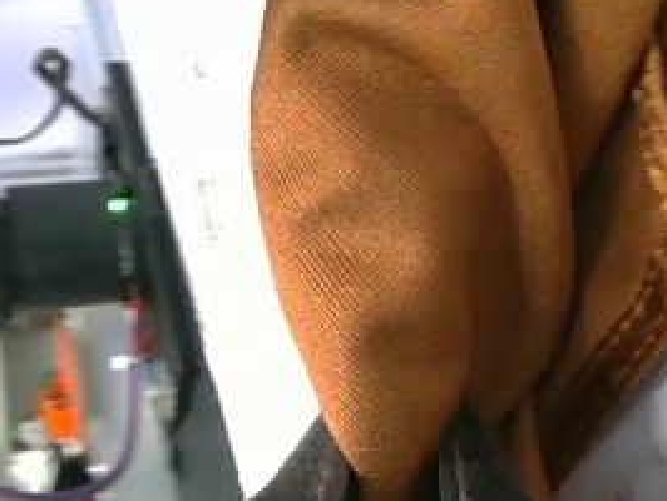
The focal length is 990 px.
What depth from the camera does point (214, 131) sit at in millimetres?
353

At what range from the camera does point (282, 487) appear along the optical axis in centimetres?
10.8

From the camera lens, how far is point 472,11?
4.22 inches

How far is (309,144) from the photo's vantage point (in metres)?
0.116

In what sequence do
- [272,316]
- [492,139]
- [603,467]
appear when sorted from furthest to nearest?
[272,316] > [603,467] > [492,139]

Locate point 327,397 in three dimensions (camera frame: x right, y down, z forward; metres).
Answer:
(-0.001, 0.017, 0.116)

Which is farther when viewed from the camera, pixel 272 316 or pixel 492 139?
pixel 272 316

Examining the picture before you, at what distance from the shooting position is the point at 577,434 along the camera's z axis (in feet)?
0.439

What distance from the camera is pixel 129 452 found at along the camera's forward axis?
562 millimetres

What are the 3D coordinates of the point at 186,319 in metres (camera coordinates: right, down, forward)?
(-0.064, 0.031, 0.448)

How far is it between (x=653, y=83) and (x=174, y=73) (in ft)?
1.058

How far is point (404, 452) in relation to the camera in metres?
0.115

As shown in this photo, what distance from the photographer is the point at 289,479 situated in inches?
4.37

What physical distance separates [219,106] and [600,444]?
0.756ft

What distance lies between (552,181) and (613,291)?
18 millimetres

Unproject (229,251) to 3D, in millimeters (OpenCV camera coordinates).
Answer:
(-35, 1, 348)

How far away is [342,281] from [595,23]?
4.1 centimetres

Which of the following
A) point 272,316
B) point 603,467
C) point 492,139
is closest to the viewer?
point 492,139

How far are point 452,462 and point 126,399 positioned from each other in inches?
20.86

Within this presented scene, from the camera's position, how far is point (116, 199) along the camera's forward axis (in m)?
0.493

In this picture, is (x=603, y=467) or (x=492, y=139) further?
(x=603, y=467)
